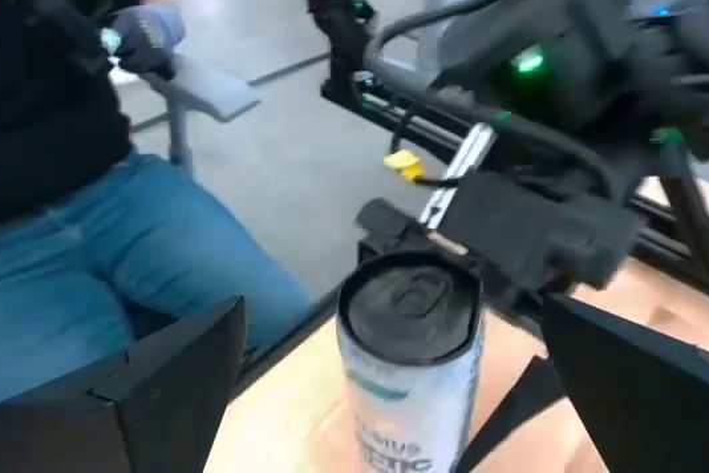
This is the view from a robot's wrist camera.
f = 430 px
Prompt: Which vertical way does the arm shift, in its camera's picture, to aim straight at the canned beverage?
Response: down

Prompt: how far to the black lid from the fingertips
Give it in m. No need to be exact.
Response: 0.04

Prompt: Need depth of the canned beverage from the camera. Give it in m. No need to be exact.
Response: 0.14

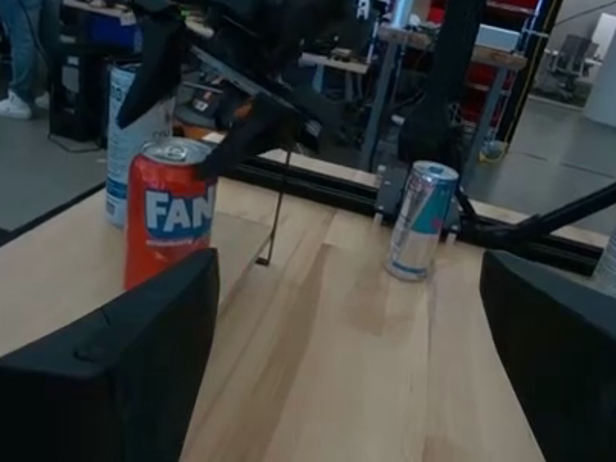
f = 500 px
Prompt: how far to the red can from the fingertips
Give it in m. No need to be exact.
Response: 0.27

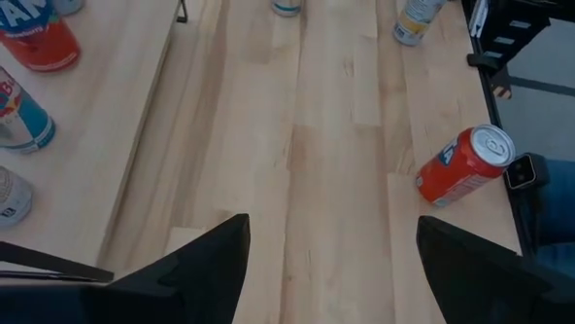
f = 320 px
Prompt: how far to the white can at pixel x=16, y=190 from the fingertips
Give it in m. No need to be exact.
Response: 0.33

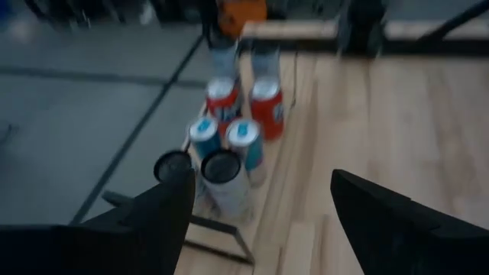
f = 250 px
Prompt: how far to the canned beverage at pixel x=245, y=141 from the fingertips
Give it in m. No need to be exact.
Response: 0.26

